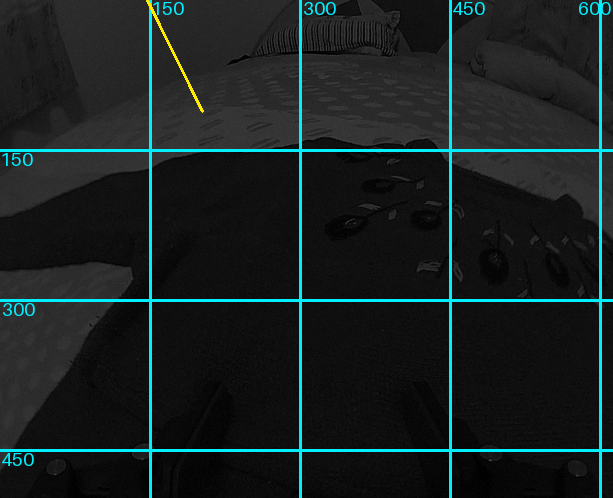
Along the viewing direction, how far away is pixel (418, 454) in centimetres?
8.0cm, roughly.

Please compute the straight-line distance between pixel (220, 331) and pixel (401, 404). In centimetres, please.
About 7.4cm apart.

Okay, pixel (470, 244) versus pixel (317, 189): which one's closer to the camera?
I'd say pixel (470, 244).

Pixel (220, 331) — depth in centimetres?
I'd estimate 12.1cm.

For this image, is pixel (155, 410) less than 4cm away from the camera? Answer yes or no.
no

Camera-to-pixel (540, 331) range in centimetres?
Its depth is about 12.0cm.

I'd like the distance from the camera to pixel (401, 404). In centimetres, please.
Looks like 9.8cm.

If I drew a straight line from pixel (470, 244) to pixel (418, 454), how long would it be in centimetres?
Just about 13.1cm.

